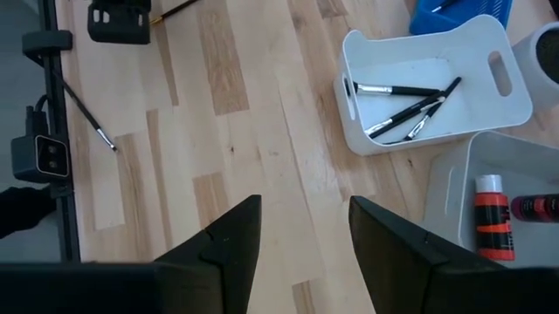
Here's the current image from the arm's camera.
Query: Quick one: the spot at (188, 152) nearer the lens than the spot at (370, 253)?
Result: no
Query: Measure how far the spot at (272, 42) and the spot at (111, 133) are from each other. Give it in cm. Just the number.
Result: 24.7
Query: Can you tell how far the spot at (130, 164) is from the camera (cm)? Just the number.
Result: 35.3
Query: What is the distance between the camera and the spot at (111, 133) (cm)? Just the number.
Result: 36.0
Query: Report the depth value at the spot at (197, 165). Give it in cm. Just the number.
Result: 35.8
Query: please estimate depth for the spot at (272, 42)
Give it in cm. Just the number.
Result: 39.9
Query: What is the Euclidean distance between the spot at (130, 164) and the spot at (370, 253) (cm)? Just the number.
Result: 34.3
